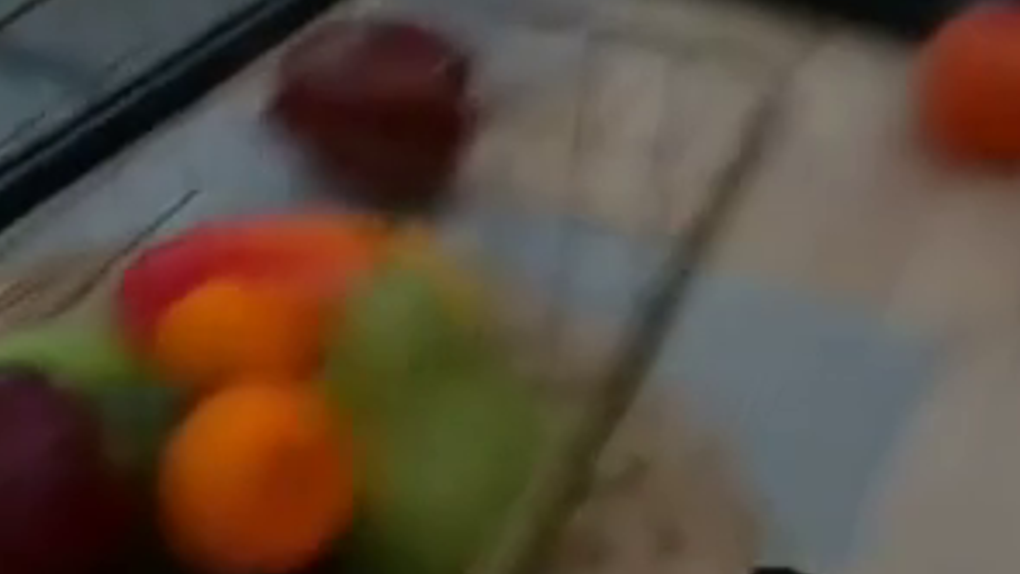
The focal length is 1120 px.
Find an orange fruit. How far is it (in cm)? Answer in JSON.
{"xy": [257, 468], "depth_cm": 25.1}
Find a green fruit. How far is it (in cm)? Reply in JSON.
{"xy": [454, 444], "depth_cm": 28.9}
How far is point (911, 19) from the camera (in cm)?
58.7
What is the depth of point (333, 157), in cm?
47.4
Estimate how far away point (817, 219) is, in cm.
48.9
